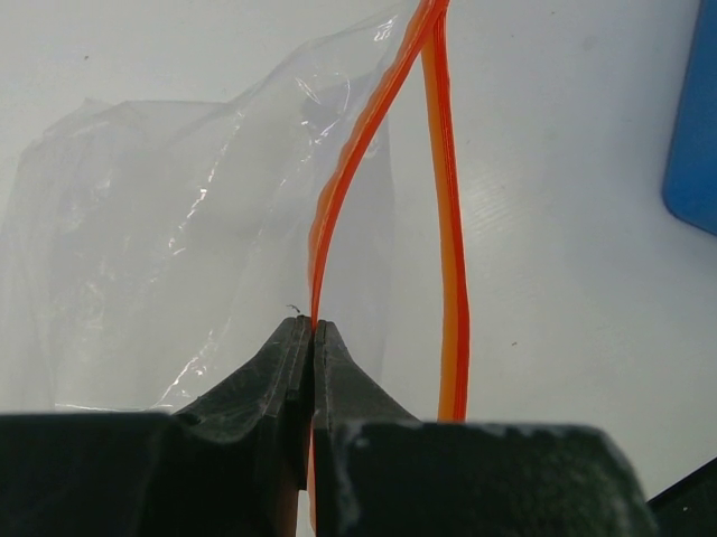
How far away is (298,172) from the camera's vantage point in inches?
14.11

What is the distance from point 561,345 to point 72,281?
0.357 metres

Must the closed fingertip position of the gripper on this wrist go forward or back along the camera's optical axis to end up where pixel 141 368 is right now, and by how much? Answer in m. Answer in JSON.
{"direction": "forward", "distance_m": 0.166}

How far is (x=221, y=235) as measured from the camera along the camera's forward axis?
0.341 meters

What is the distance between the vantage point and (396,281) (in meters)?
0.362

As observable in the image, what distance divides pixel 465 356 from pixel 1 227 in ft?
1.098

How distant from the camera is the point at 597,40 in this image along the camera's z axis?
1.482ft

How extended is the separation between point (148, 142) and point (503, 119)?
11.13 inches

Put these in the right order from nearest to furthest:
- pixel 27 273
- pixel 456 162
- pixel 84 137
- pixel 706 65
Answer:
pixel 27 273
pixel 84 137
pixel 456 162
pixel 706 65

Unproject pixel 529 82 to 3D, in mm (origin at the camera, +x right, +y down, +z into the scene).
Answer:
(146, -160, 426)

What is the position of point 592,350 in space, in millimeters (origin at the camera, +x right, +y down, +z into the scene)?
(180, 64, 385)

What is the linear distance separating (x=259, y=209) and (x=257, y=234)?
0.018 metres

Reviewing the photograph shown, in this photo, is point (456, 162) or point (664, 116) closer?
point (456, 162)

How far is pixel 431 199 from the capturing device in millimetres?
383

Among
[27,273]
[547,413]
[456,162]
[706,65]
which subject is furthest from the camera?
[706,65]

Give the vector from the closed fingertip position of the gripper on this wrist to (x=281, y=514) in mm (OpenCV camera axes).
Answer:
(1, 24, -67)

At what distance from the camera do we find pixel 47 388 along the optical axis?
0.968 feet

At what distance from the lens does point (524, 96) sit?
0.422 m

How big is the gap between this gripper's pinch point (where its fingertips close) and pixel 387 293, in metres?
0.213

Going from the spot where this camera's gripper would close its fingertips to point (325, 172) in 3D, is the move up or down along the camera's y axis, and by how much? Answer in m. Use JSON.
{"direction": "up", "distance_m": 0.090}

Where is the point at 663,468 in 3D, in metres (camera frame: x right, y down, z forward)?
(0.231, 0.151, 0.377)

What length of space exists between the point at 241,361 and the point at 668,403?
1.081 feet

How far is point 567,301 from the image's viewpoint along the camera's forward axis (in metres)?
0.389

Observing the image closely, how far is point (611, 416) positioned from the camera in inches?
14.83

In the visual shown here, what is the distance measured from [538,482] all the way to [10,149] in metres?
0.397

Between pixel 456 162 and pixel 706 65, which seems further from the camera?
pixel 706 65

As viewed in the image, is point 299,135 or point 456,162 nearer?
point 299,135
